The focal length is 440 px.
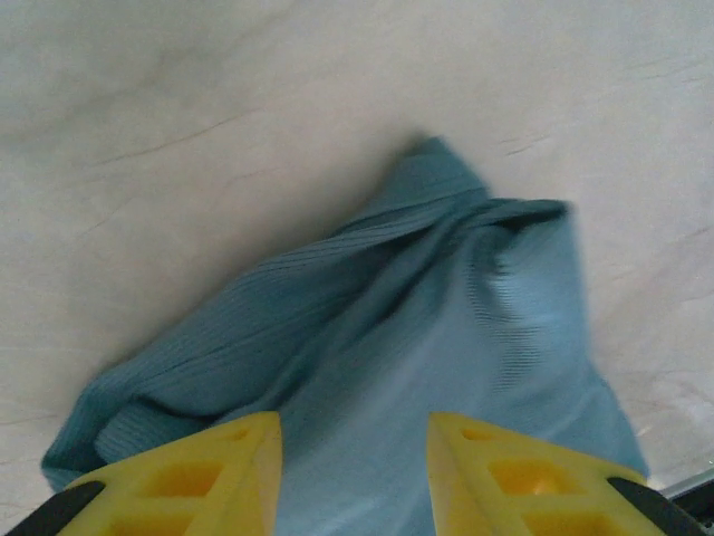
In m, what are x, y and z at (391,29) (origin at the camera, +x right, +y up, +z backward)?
(0.010, 0.061, -0.111)

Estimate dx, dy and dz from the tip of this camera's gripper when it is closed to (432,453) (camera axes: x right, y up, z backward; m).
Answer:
(0.016, -0.003, 0.003)

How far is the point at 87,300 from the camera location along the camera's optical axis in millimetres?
120

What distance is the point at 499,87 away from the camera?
130mm

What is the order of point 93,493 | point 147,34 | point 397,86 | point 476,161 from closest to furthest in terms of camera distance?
point 93,493 → point 147,34 → point 397,86 → point 476,161

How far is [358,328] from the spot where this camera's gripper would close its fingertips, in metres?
0.038

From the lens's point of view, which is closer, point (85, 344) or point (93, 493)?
point (93, 493)

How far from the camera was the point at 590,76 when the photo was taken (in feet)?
0.457

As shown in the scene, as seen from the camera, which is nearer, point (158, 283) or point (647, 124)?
point (158, 283)

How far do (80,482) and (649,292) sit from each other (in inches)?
9.51

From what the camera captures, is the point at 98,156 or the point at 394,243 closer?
the point at 98,156

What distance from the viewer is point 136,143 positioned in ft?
0.344

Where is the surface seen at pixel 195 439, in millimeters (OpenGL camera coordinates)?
(-27, -30, -76)

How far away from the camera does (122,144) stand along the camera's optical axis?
0.104 m

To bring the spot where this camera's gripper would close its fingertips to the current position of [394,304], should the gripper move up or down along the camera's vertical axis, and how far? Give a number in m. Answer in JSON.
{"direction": "up", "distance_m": 0.025}

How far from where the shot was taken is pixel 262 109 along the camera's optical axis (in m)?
0.111

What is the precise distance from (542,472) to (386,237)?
71mm

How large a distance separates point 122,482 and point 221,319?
66mm

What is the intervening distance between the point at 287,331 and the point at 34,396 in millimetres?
78

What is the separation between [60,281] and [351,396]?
3.30 inches

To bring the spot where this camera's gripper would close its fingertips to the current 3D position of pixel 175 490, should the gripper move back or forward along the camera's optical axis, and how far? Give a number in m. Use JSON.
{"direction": "back", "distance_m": 0.021}

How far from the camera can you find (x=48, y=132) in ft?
0.320

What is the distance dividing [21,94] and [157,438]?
3.70 inches

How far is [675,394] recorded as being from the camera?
0.288 m

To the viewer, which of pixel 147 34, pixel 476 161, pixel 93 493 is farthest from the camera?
pixel 476 161

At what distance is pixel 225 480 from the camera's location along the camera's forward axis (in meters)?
0.063

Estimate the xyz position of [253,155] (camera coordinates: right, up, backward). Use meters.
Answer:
(-0.026, 0.030, -0.116)
